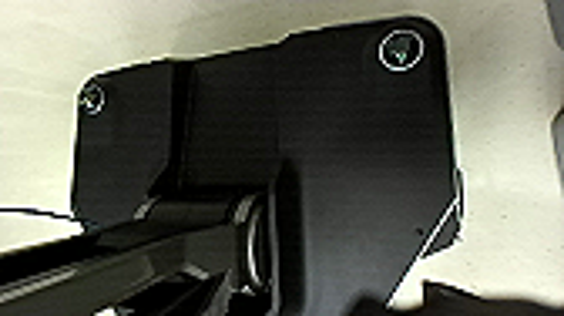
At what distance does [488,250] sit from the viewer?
0.589 meters

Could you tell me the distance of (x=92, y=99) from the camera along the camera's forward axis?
22.03 inches

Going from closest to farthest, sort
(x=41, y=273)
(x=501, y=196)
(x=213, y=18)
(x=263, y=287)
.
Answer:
1. (x=41, y=273)
2. (x=263, y=287)
3. (x=501, y=196)
4. (x=213, y=18)

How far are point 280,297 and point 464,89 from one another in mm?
543

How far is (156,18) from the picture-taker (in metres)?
0.858

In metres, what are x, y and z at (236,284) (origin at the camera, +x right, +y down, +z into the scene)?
(-0.050, 0.142, 0.340)

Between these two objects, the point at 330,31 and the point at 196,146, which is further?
the point at 196,146

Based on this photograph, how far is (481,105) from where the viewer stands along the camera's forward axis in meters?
0.608

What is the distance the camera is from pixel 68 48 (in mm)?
962

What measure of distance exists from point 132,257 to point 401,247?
1.013 feet

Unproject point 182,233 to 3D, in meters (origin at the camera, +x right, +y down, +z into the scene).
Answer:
(-0.091, 0.070, 0.281)

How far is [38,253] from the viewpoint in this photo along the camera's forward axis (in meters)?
0.229

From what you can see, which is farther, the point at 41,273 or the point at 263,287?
the point at 263,287

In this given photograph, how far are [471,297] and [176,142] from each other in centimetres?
47.8

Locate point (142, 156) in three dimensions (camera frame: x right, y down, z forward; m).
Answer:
(-0.239, -0.003, 0.525)

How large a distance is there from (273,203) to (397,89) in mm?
221

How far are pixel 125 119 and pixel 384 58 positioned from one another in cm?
44.5

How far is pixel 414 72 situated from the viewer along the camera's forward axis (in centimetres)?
39.4

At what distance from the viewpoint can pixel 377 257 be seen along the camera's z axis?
0.388 meters

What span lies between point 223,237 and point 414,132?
0.885ft

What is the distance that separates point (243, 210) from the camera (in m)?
0.360

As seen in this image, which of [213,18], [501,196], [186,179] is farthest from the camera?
[213,18]

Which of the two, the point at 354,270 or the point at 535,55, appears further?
the point at 535,55
